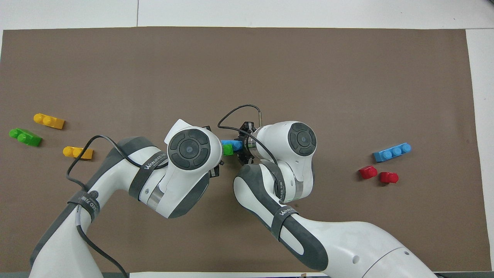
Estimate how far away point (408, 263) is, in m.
0.358
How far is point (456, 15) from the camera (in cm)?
91.5
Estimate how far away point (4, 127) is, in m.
0.867
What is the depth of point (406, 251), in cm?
37.7
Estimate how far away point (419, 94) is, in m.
0.876
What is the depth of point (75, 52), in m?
0.891
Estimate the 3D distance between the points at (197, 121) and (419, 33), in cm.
80.7
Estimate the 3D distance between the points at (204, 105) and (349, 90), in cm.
48.5
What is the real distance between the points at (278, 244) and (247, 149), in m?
0.333
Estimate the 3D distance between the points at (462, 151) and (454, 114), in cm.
12.4
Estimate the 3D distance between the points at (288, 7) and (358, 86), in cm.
36.1
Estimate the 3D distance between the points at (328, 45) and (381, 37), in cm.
18.0
